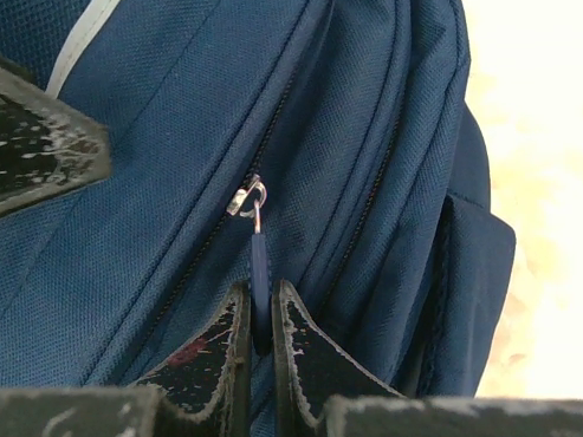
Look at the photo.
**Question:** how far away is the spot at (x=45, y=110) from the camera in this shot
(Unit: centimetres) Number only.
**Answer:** 10.1

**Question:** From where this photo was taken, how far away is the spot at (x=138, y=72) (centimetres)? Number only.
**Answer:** 13.6

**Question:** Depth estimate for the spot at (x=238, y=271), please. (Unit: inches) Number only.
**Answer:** 5.5

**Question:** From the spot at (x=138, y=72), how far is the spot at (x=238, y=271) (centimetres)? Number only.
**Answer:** 6.0

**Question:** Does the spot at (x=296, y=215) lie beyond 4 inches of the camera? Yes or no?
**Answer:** yes

